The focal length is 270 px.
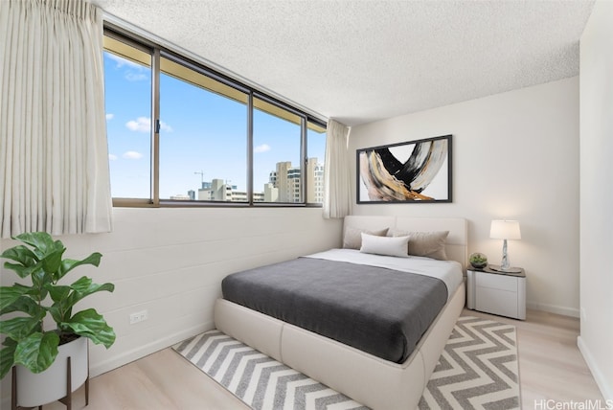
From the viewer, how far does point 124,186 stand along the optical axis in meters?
2.15

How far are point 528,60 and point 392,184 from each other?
1.97 m

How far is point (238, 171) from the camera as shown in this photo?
3031 millimetres

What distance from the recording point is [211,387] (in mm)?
1728

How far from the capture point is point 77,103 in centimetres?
175

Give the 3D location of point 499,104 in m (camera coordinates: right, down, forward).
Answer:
(2.30, -1.19, 3.17)

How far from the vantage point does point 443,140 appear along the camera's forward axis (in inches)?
139

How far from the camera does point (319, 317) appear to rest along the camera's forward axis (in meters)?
1.80

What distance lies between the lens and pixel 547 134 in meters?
2.88

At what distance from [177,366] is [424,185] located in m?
3.43

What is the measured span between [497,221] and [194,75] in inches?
138

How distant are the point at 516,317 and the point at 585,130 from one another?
182 centimetres

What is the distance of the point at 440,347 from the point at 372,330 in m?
0.82

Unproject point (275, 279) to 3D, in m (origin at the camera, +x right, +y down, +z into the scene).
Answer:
(-0.27, 0.64, 2.29)

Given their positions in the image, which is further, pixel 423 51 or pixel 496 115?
pixel 496 115

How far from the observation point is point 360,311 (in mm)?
1666

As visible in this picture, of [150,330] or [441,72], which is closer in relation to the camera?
[150,330]

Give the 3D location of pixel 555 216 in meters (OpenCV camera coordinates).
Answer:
(2.66, 0.12, 2.84)

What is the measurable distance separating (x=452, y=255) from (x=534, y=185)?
3.82 ft

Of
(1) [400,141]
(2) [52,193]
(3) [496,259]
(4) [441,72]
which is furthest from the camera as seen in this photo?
(1) [400,141]

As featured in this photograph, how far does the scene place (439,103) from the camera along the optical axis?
3482 millimetres

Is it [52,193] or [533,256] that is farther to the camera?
[533,256]

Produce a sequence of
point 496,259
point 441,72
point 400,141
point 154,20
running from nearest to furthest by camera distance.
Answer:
point 154,20, point 441,72, point 496,259, point 400,141
